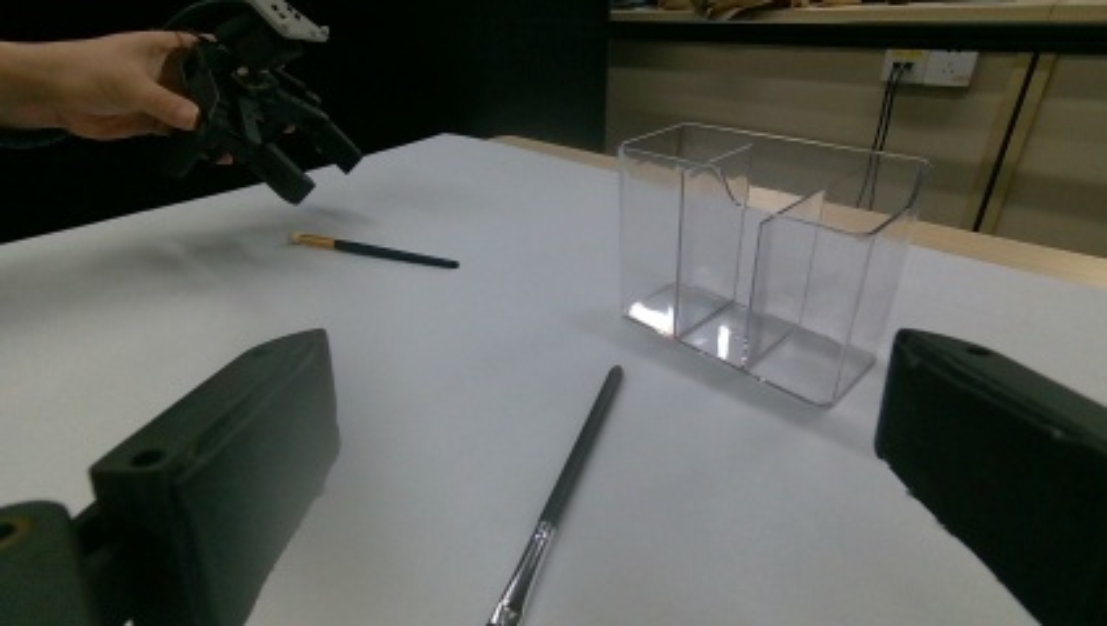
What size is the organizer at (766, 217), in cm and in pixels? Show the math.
Actual span ~ 12.9 cm
Edge pixels: (623, 240), (896, 285)
Apparent span = sqrt((896 - 623)**2 + (285 - 240)**2) = 277 px
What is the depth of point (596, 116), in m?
1.49
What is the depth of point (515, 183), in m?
0.56
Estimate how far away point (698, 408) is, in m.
0.26
